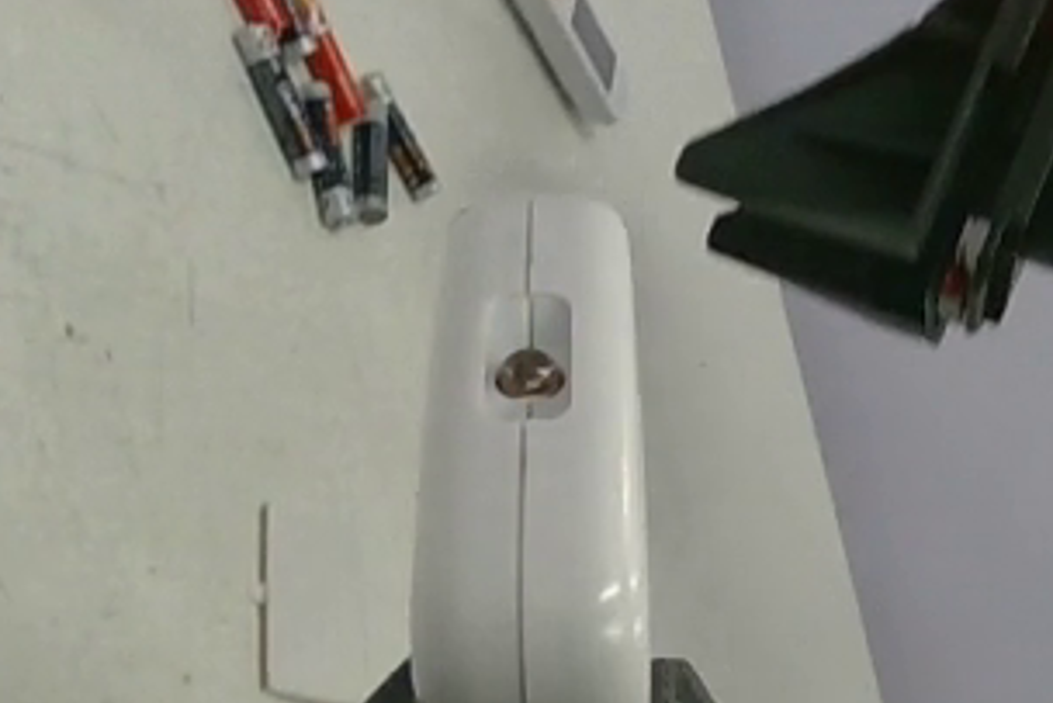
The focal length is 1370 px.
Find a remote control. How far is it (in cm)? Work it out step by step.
Pixel: (531, 472)
Edge pixels: (413, 690), (649, 690)
Span in the image = 649 − 413 = 236 px
Real span ≈ 1.7 cm
Distance from the camera = focal length × real span / span in the image = 1370 × 1.7 / 236 = 9.9 cm
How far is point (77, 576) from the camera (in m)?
0.279
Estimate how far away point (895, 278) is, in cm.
44.4
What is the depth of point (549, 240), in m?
0.114
